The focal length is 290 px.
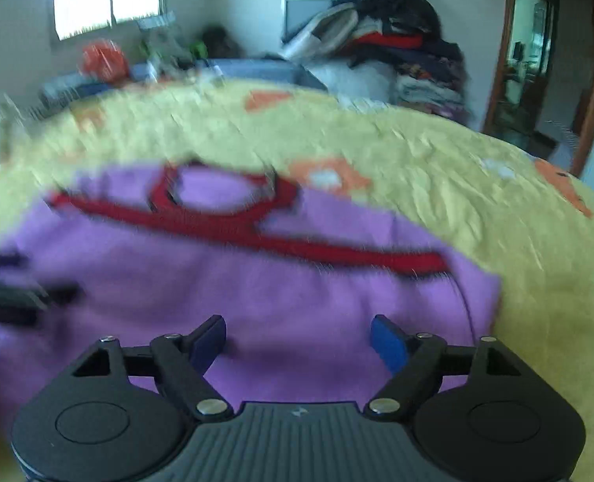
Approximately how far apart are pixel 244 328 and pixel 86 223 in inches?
8.36

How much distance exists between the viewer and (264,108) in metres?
0.503

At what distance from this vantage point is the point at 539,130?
2.460 m

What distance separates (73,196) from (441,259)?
0.381 meters

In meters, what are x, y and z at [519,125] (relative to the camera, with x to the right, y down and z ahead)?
(2.725, -1.464, 2.652)

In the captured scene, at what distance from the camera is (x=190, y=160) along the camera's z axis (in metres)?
0.328

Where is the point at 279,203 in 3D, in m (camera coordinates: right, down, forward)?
(-0.015, -0.034, 0.260)

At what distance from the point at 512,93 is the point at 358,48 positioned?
107.18 inches

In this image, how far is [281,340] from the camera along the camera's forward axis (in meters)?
0.164

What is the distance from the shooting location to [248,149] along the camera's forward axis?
1.209ft

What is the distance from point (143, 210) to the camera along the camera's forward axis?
250 mm

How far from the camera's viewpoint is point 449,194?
11.23 inches

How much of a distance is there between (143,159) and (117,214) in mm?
149

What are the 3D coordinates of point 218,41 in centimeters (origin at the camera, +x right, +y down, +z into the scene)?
(-74.8, -190.8, 227.5)

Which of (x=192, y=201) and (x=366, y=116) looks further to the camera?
(x=366, y=116)

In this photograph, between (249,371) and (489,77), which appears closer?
(249,371)

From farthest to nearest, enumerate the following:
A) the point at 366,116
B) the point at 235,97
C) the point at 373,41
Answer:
the point at 373,41
the point at 235,97
the point at 366,116

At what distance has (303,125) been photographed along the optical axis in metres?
0.434

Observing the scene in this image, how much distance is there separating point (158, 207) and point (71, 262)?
10.1 cm

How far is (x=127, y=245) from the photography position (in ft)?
0.736

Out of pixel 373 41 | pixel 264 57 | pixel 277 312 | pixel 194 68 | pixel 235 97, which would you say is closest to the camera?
pixel 277 312

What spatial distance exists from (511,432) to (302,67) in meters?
1.042

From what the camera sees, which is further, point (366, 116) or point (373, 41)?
point (373, 41)
